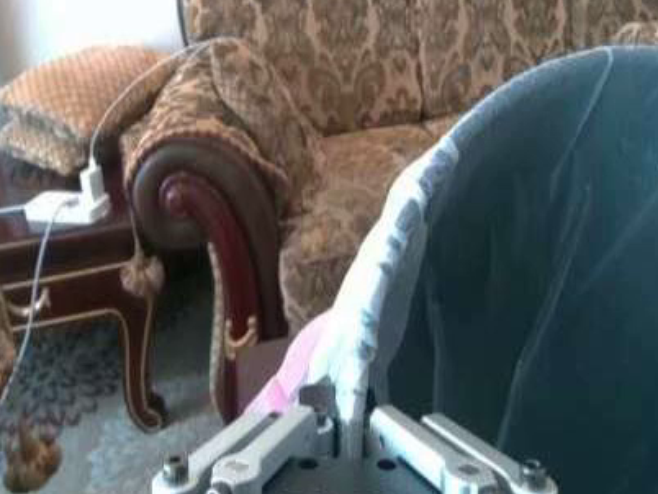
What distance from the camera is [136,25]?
191.3 centimetres

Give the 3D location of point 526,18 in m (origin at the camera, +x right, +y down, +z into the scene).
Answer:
(0.663, -0.580, 1.802)

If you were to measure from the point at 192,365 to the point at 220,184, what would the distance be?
0.625 metres

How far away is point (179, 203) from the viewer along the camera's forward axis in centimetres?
120.7

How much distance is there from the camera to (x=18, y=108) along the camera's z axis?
1536 mm

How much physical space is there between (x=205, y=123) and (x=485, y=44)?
103.1 centimetres

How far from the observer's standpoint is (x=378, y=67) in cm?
176.4

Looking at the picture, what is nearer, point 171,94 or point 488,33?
point 171,94

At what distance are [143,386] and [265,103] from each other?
2.218 feet

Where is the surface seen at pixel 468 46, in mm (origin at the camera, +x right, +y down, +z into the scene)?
(467, -507, 1791)

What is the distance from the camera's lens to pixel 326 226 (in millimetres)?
1303

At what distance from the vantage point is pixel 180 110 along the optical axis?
4.220 feet

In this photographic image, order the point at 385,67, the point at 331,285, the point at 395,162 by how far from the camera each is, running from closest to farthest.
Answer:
the point at 331,285 → the point at 395,162 → the point at 385,67

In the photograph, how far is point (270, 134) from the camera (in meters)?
1.334

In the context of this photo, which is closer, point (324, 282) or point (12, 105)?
point (324, 282)

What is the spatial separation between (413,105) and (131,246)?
0.985 meters

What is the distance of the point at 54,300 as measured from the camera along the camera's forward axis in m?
1.351

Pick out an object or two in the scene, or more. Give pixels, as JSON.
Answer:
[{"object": "whitish bag", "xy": [383, 267]}]
